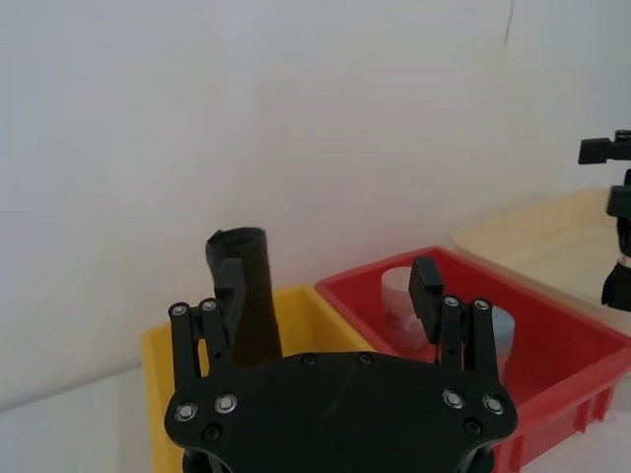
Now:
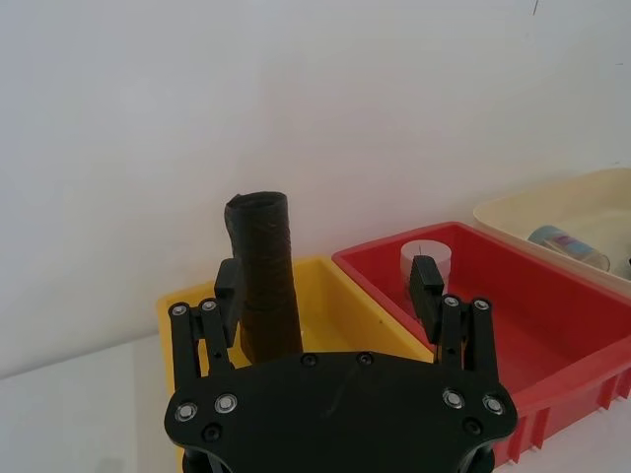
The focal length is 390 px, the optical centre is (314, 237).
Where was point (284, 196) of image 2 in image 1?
[263, 232]
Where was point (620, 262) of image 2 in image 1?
[595, 283]
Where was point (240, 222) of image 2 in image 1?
[221, 258]
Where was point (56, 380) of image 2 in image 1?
[36, 420]
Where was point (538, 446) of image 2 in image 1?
out of view
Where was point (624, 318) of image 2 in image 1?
[595, 342]
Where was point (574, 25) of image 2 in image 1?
[539, 59]
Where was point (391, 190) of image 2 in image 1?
[372, 218]
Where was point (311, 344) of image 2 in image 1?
hidden
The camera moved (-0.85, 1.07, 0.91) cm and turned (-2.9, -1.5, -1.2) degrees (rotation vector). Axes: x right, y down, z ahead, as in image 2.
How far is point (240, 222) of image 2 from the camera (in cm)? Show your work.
Same point in image 1: (221, 258)
Lens distortion: small
Corrected for the turn = (221, 258) rotated by (2.9, 1.5, 1.2) degrees = (232, 236)
Parallax in y = 236 - 222 = 14 px
Pixels from centre = 236 - 237 = -1 px
Depth = (focal length * move down - pixels from centre * move ahead) / parallax = (390 * 1.07 - (-1) * 0.91) / 14 = (417.3 - (-0.91)) / 14 = 418.21 / 14 = 29.9 cm
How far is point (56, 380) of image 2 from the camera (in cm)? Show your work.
Same point in image 1: (36, 420)
Lens distortion: small
Corrected for the turn = (36, 420) rotated by (2.9, 1.5, 1.2) degrees = (53, 388)
Parallax in y = 388 - 380 = 8 px, too small to triangulate
Estimated depth: about 37.5 cm
